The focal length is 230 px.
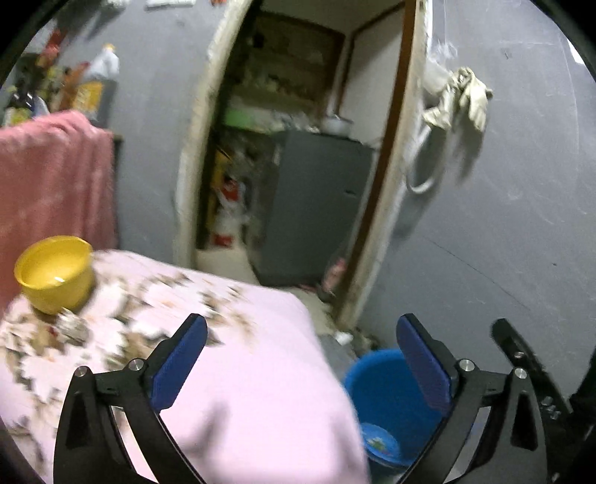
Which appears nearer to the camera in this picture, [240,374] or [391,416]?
[240,374]

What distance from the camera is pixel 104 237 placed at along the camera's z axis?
43.1 centimetres

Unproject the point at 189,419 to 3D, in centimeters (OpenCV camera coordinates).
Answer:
(-9.7, 14.8, 14.3)

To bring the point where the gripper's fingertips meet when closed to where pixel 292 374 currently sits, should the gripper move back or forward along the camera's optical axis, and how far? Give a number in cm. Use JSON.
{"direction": "forward", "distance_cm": 8.6}

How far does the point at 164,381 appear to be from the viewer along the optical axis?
2.41 inches

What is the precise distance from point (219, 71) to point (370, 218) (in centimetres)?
77.1

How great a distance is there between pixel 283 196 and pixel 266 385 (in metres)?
0.937

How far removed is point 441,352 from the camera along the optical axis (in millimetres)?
70

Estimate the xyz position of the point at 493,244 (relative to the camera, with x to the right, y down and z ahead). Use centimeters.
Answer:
(57.9, -2.0, 49.9)

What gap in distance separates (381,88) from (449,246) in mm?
1033

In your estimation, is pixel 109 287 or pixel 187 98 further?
pixel 187 98

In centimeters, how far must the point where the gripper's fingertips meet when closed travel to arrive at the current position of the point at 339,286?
97.9

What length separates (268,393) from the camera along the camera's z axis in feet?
0.624

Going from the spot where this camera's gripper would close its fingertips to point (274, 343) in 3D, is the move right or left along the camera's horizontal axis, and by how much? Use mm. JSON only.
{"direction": "left", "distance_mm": 28}

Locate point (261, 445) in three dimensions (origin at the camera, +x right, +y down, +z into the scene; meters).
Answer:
(-0.032, 0.164, 0.138)

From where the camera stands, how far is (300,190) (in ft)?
3.491

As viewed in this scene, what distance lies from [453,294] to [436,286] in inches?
3.15

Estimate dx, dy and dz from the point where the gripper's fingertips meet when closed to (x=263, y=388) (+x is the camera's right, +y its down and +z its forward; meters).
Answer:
(-0.035, 0.100, 0.063)

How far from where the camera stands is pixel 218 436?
0.137 metres

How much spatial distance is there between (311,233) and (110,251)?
0.968 meters

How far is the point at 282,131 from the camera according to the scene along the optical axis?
3.283ft

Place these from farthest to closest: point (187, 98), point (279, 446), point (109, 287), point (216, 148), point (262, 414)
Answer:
point (216, 148) > point (187, 98) > point (109, 287) > point (262, 414) > point (279, 446)

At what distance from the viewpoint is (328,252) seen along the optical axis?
4.166 feet

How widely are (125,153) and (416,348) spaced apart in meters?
0.747

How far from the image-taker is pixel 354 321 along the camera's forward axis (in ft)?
3.361

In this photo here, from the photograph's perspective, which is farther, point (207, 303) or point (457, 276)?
point (457, 276)

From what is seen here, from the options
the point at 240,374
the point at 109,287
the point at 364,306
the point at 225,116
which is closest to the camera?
the point at 240,374
